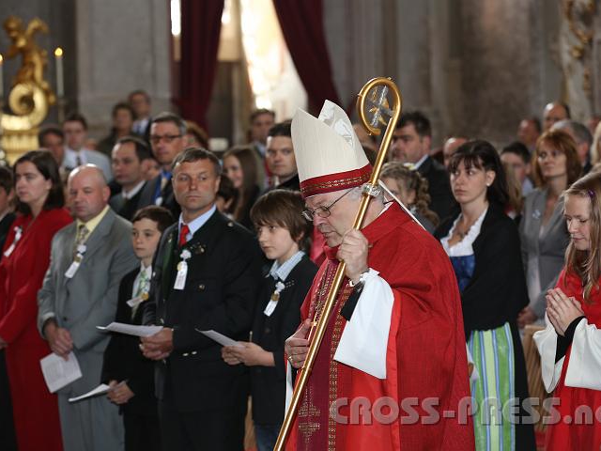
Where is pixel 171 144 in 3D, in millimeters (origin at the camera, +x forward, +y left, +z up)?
(14822, 816, 513)

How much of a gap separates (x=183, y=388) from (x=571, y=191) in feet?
7.91

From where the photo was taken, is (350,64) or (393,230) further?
(350,64)

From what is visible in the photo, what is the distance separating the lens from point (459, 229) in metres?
11.2

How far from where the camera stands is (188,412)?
10439mm

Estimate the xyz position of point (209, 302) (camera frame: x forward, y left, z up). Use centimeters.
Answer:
(1053, 41, -34)

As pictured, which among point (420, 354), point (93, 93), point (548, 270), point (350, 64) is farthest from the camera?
point (350, 64)

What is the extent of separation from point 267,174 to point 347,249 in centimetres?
1018

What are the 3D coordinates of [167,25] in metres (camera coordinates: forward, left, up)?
(23.64, 1.34, 2.01)

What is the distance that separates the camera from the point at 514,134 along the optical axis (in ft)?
88.9

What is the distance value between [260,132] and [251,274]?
924cm

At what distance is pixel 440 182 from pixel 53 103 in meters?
8.36

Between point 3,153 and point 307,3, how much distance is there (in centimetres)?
769

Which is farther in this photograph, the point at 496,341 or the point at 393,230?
the point at 496,341

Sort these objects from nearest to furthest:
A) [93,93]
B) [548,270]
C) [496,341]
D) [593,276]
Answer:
[593,276]
[496,341]
[548,270]
[93,93]

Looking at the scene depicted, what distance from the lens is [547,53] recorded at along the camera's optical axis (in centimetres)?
2695

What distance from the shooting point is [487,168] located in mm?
11076

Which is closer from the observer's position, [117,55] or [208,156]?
[208,156]

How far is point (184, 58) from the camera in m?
26.5

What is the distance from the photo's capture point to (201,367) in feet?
34.4

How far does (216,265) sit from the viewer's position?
10.6 m

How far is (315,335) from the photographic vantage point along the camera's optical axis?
7.36 m

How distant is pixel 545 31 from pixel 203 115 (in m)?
4.07
